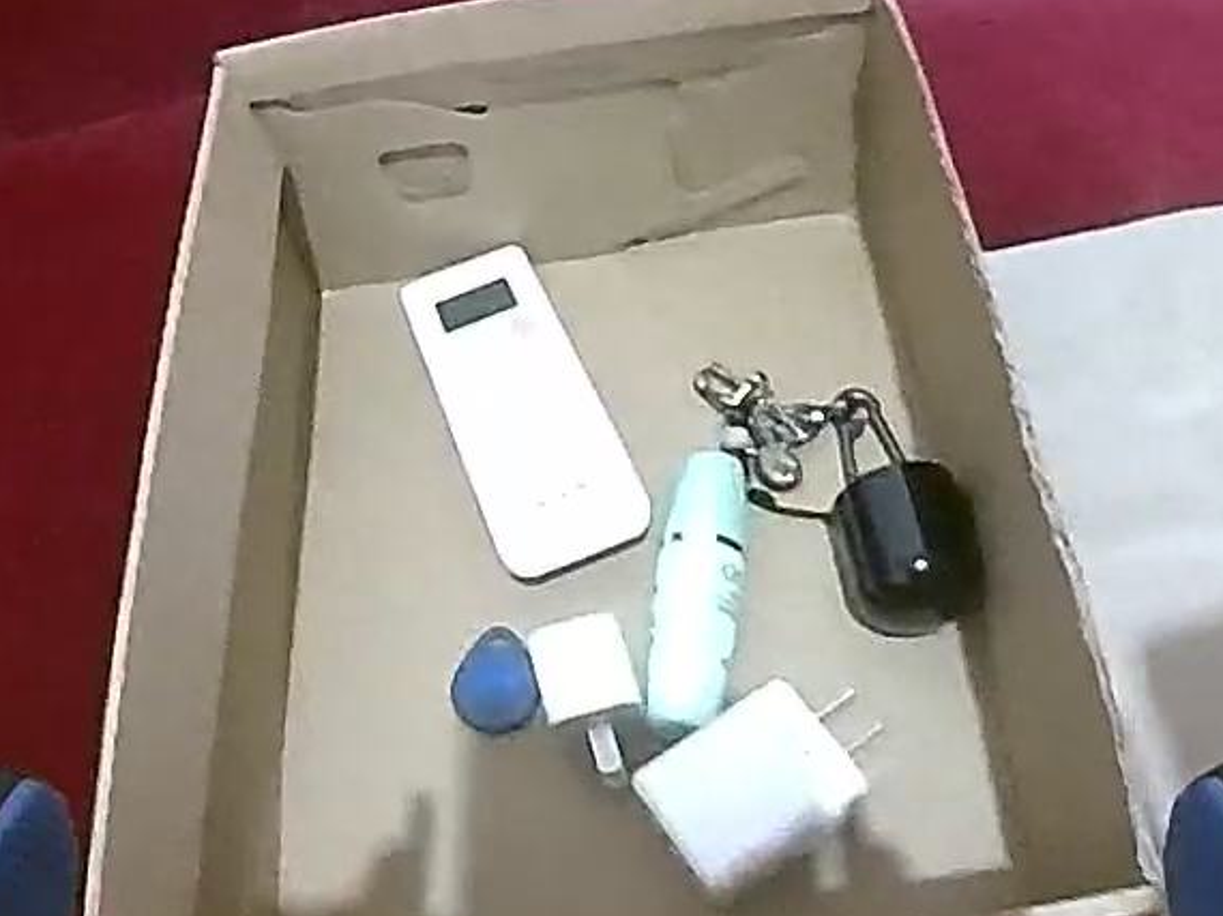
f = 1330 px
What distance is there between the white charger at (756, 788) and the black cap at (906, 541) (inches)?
Approximately 3.2 in.
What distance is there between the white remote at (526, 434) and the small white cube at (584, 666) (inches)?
Approximately 3.3 in.
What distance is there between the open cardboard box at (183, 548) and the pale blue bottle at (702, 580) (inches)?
Approximately 5.6 in.
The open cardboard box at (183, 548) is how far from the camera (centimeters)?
Approximately 32.2 cm.
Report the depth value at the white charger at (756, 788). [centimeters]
Approximately 33.0 cm.
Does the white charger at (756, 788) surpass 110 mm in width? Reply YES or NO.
NO.
